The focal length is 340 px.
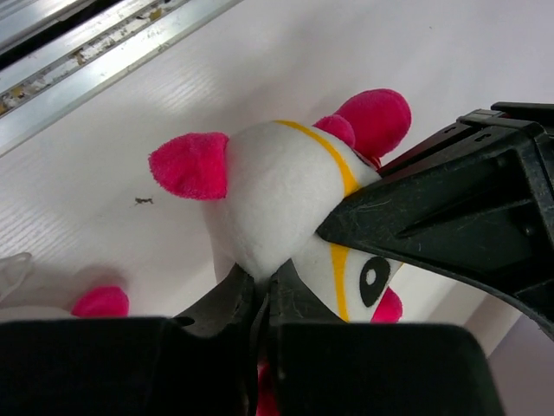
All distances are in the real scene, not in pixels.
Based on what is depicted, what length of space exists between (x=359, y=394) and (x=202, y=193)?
9.7cm

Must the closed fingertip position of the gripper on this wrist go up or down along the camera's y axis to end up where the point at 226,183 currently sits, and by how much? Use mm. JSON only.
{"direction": "up", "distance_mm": 29}

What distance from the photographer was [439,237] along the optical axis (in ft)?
0.449

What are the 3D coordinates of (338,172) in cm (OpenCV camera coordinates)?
(2.3, -1.5, 13.5)

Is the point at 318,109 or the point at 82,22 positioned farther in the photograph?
the point at 318,109

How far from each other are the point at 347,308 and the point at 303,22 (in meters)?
0.225

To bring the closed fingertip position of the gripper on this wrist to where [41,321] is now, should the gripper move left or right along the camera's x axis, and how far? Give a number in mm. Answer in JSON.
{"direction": "left", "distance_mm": 19}

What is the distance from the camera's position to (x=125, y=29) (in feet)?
0.706

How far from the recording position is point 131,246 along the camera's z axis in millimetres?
245

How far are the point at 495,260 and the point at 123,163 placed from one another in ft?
0.717

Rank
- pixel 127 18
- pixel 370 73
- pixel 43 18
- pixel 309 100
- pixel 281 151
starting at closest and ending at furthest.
pixel 281 151 < pixel 43 18 < pixel 127 18 < pixel 309 100 < pixel 370 73

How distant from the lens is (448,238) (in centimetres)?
13.6

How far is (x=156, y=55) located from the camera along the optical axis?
22.2 centimetres

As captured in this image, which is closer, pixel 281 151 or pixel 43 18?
pixel 281 151

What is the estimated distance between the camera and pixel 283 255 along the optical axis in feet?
0.403

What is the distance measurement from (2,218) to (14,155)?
0.128 ft

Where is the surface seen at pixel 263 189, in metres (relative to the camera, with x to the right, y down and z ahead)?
(-0.005, -0.007, 0.121)

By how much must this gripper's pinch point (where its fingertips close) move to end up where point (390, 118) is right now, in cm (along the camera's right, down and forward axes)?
(5.8, -6.3, 1.2)

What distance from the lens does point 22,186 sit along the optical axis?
203mm

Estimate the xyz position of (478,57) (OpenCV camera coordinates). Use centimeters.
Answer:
(22.6, -17.3, 38.4)

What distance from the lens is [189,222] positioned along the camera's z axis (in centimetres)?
26.2

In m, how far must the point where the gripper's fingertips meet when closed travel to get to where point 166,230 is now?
0.132

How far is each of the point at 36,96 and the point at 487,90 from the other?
454 mm

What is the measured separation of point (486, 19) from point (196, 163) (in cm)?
41.4

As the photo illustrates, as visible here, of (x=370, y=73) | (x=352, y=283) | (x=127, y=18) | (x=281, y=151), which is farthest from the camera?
(x=370, y=73)

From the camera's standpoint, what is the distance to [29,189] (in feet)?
0.674

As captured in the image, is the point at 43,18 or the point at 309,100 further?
the point at 309,100
